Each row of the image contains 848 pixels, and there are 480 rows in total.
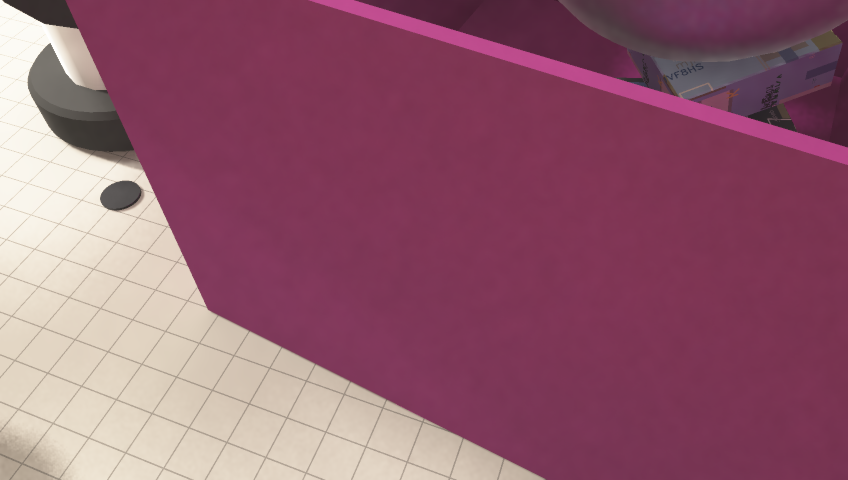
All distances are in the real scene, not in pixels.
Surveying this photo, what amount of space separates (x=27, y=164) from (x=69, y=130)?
40 millimetres

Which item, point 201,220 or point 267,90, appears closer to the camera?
point 267,90

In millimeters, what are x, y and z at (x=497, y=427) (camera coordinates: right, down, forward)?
(33, 85, 295)

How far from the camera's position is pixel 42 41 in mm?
536

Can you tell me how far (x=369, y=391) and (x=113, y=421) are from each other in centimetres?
12.9

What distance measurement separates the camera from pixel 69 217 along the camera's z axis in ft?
1.360

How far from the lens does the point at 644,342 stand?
0.660 ft

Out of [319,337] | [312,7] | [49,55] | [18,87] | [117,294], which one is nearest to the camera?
[312,7]

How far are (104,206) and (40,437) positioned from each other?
0.154m

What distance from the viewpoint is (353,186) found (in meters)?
0.217

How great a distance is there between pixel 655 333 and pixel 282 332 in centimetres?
20.4

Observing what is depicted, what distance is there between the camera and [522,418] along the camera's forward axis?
0.277 meters

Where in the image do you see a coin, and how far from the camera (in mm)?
[120,195], 424 mm

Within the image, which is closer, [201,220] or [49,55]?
[201,220]

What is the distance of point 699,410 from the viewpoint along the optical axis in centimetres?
21.2

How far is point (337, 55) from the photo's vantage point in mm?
178

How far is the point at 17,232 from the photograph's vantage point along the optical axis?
406 millimetres

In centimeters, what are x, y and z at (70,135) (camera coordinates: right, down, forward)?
(-24.0, -7.1, 44.2)
